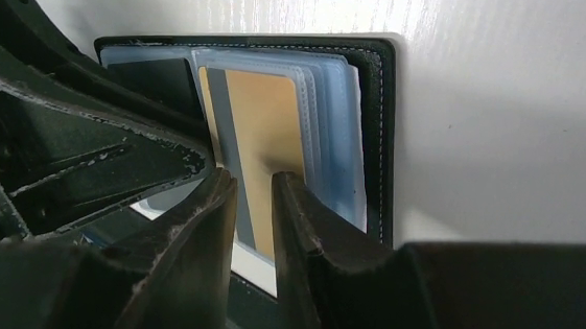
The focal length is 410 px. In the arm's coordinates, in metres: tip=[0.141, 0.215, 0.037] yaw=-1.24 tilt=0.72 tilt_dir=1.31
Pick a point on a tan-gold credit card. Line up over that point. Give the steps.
Tan-gold credit card: at (252, 110)
Going straight down, the gripper lands at: (278, 156)
Gap right in the picture ~ -0.013 m
Gap up in the picture ~ 0.016 m
Picture right, in the arm's axes = (cos(yaw), sin(yaw)) = (cos(-1.24), sin(-1.24)) = (0.325, -0.946)
Picture up, in the arm's axes = (-sin(yaw), cos(yaw)) = (0.946, 0.325)
Move = gap right * picture right + gap up * picture up = -0.013 * (0.325, -0.946) + 0.016 * (0.946, 0.325) = (0.011, 0.017) m
Target = tip + move = (0.141, 0.215) + (0.011, 0.017) = (0.152, 0.232) m
Distance to move = sqrt(0.011**2 + 0.017**2) = 0.02025 m
Lined up before moving (within 0.02 m)? 0.02025 >= 0.02, so no
